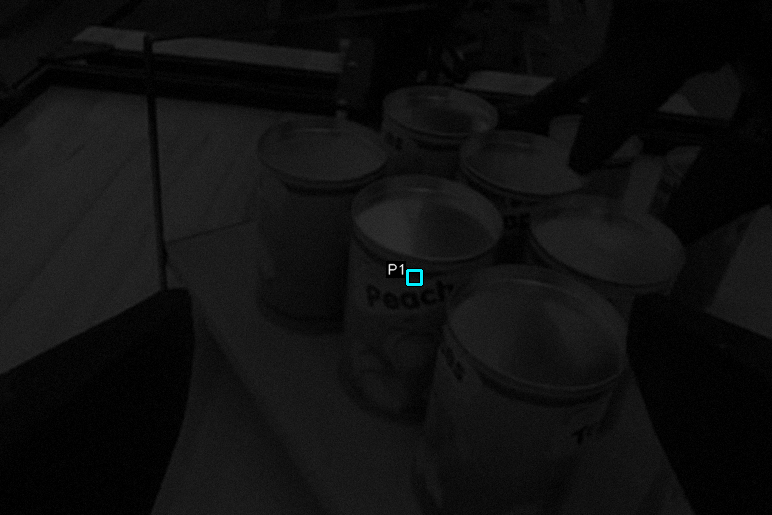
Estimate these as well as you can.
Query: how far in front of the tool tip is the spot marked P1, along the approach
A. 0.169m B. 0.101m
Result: A
